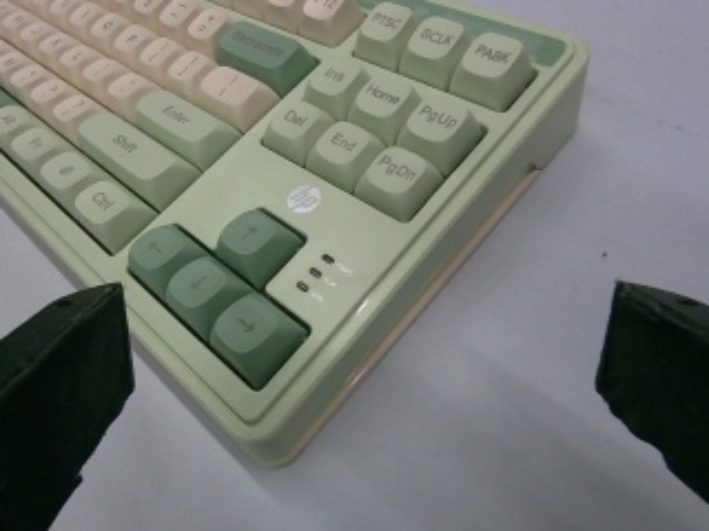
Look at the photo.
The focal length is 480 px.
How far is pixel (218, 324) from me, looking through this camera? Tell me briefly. It's roughly 11.2 centimeters from the lens.
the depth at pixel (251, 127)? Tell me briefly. Around 15.4 centimeters.
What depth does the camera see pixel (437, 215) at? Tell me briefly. Around 12.9 centimeters.
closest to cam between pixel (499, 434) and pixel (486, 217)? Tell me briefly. Pixel (499, 434) is nearer.
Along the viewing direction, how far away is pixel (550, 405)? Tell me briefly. That's 12.5 centimeters.
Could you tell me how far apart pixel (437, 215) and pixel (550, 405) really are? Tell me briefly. Roughly 5.6 centimeters in a straight line.
